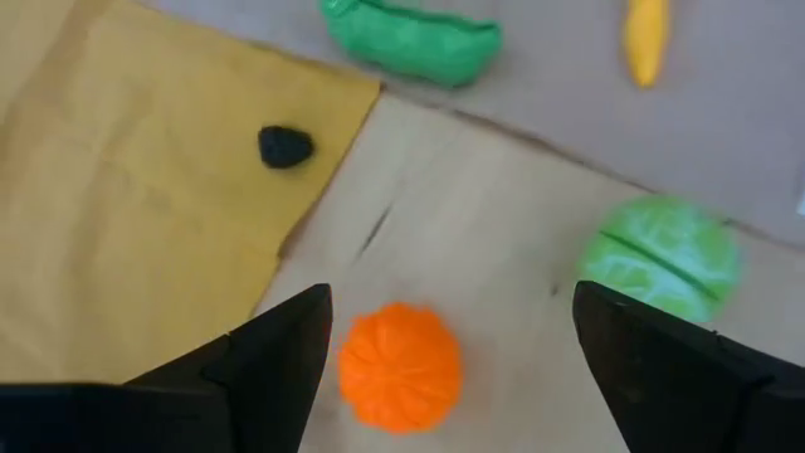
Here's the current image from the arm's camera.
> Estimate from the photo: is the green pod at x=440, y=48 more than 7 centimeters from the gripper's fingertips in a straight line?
Yes
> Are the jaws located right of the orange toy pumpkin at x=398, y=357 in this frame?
Yes
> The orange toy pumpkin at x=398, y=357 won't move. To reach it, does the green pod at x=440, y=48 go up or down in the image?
Down
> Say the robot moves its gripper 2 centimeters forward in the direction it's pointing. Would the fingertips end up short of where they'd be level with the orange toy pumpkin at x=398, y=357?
Yes
